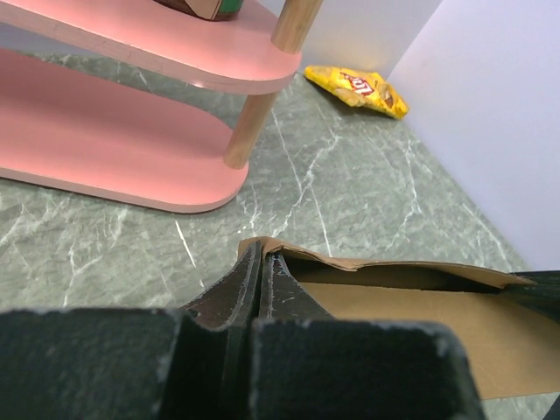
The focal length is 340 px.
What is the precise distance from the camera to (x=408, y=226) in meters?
0.565

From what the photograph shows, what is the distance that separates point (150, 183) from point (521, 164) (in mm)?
678

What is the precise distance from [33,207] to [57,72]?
19.2cm

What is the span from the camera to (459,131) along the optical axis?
2.443 ft

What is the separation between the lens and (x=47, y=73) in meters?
0.413

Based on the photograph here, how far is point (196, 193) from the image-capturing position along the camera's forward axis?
39.4 cm

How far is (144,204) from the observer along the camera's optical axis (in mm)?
374

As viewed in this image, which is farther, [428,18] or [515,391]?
[428,18]

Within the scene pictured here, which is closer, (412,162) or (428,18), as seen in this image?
(412,162)

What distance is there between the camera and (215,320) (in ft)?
0.229

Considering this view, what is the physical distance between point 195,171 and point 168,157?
0.121 feet

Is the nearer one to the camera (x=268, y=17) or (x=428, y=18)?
(x=268, y=17)

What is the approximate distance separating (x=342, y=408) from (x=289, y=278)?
7.4 cm

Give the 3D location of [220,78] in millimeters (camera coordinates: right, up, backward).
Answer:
(-44, 101, -258)

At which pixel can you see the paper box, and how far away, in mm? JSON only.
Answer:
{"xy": [420, 354], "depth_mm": 32}

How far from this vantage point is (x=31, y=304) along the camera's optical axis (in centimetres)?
28.8

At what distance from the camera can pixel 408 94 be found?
0.829 metres

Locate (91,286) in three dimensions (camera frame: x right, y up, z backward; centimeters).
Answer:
(-17.5, -6.9, -31.6)
